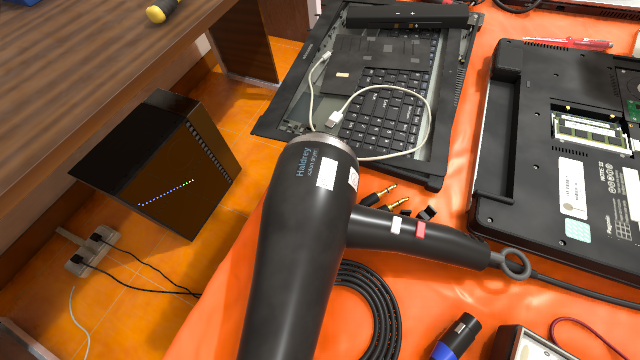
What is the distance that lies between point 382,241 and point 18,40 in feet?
2.737

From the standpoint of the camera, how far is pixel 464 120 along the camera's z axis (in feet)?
1.174

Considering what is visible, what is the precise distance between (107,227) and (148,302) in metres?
0.394

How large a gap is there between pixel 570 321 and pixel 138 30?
799mm

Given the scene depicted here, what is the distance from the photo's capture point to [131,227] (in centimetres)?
113.9

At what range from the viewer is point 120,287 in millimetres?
1013

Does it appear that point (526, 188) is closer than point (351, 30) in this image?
Yes

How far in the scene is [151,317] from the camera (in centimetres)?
95.1

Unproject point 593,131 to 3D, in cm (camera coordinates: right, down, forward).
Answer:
(32.1, -5.7, 30.5)

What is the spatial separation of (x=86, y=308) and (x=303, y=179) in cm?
125.3

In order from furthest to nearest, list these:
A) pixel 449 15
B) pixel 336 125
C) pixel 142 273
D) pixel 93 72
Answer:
pixel 142 273
pixel 93 72
pixel 449 15
pixel 336 125

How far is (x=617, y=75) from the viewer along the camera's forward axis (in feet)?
1.140

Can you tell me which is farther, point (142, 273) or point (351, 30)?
point (142, 273)

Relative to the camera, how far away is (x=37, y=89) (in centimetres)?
45.8

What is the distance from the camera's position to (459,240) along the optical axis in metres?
0.239

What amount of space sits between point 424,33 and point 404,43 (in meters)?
0.051

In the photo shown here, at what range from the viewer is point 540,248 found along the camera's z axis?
9.79 inches

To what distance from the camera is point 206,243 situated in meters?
1.079

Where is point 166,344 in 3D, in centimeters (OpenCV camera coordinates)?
(-53.5, 57.4, 90.5)

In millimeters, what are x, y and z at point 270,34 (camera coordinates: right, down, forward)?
(-341, -1002, 1787)

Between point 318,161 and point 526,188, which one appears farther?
point 526,188

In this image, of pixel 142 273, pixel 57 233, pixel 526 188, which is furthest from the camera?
pixel 57 233

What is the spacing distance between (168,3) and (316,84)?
0.395m
